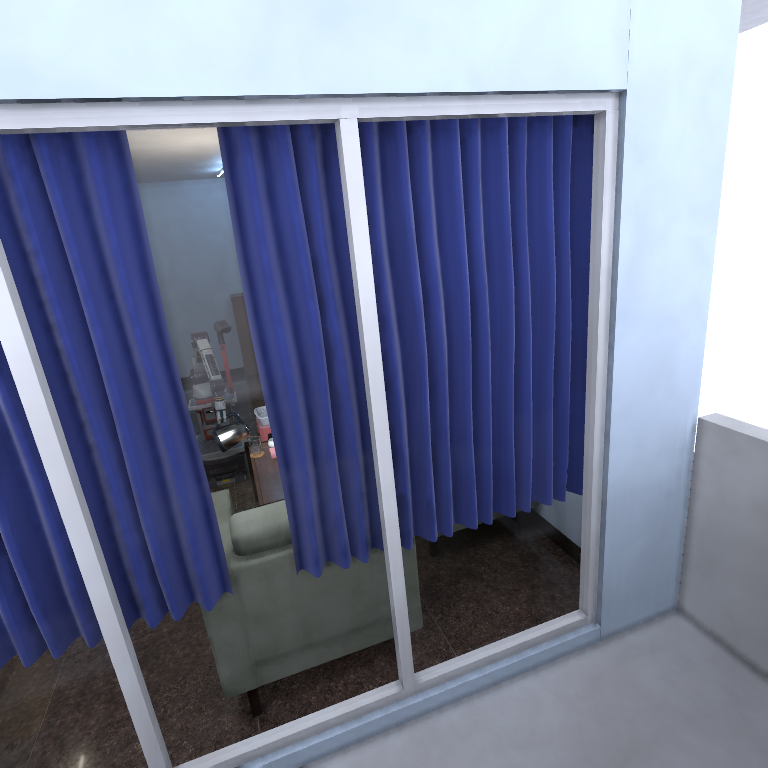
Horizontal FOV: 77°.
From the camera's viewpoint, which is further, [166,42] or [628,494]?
[628,494]

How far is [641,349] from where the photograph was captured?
1.793 meters

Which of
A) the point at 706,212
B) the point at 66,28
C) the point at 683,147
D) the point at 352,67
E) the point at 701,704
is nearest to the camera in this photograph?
the point at 66,28

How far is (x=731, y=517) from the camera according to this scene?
193.0 centimetres

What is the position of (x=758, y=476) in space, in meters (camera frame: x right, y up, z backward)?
(1.396, -0.345, -1.795)

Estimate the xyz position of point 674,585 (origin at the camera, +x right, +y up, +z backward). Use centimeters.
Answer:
(134.6, -93.4, -223.2)

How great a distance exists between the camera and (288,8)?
1.149 metres

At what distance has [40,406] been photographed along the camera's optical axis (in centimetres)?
121.7

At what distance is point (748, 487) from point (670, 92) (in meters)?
1.444

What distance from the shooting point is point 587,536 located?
6.631ft

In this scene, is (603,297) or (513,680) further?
(513,680)

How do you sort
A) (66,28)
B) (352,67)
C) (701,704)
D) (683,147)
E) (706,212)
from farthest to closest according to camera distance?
(701,704) > (706,212) > (683,147) > (352,67) > (66,28)

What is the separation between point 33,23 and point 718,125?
6.517 feet

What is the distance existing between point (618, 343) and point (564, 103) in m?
0.819

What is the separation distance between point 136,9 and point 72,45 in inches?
6.26

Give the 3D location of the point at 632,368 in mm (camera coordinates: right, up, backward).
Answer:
(930, 58, -1802)

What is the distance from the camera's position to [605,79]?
57.68 inches

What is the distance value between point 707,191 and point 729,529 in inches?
51.88

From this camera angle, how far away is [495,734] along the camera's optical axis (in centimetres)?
181.1

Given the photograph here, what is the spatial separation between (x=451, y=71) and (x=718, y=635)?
245.1 centimetres

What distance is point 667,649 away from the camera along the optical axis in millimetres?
2082

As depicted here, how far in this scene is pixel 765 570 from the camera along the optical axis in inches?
72.36
